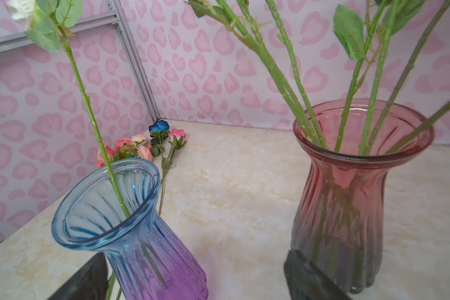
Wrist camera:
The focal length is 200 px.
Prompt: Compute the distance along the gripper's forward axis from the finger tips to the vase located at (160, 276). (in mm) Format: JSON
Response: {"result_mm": 71}

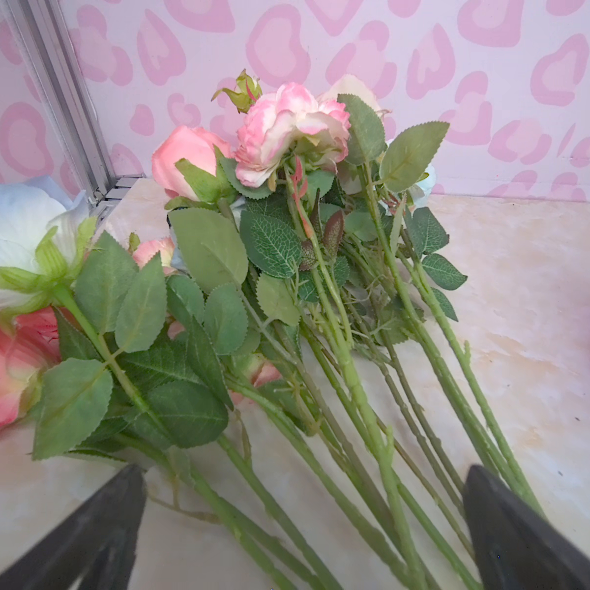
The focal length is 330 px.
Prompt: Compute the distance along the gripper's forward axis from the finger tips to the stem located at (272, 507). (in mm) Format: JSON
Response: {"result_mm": 38}

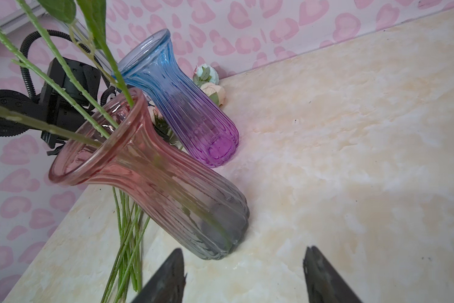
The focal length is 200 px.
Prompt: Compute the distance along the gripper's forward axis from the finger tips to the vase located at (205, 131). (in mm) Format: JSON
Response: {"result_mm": 271}

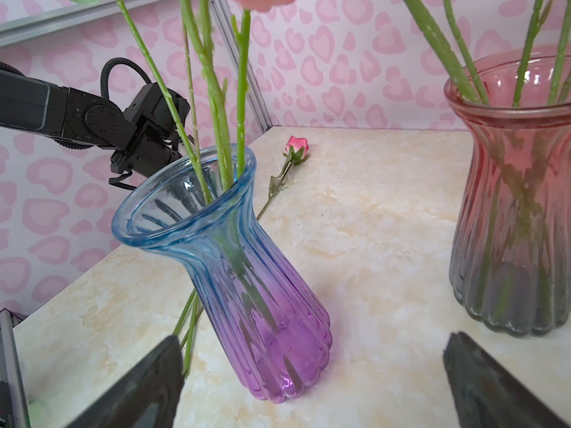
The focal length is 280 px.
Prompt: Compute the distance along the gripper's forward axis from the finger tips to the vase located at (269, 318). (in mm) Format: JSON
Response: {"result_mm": 97}

